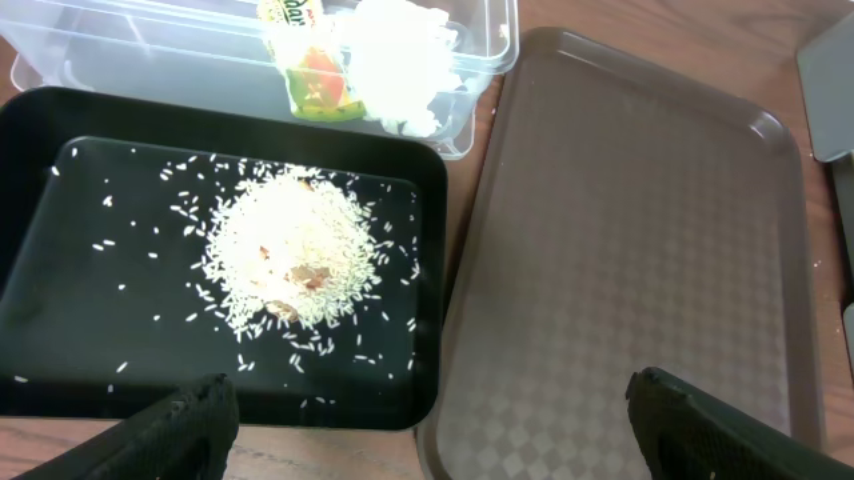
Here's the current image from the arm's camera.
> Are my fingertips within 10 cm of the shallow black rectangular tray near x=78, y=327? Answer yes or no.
no
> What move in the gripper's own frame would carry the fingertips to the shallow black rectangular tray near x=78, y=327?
left: 21.1 cm, then down: 8.8 cm, then forward: 13.7 cm
